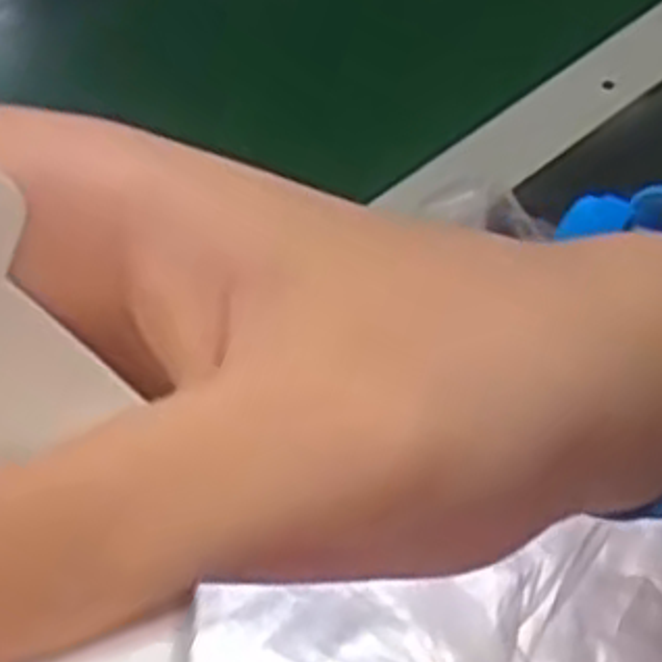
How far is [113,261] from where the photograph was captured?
147 mm

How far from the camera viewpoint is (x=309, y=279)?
0.491ft

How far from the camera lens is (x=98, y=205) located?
0.146 metres

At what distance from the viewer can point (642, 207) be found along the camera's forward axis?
23.8cm

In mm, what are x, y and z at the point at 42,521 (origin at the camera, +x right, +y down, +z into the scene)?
(-28, 18, 129)

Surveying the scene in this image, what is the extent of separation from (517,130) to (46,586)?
387 mm

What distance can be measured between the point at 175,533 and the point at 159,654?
1.3 centimetres

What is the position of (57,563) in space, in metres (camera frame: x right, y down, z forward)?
(-0.026, 0.022, 0.128)

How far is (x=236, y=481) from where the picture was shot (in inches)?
5.19

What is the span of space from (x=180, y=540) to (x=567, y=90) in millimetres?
390

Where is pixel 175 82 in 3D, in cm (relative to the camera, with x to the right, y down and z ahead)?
(-8.3, -13.3, 69.5)

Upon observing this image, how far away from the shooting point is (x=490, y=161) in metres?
0.487

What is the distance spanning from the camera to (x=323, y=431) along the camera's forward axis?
0.133 m

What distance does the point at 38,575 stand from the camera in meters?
0.128

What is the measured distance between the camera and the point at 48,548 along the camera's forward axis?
12.8cm
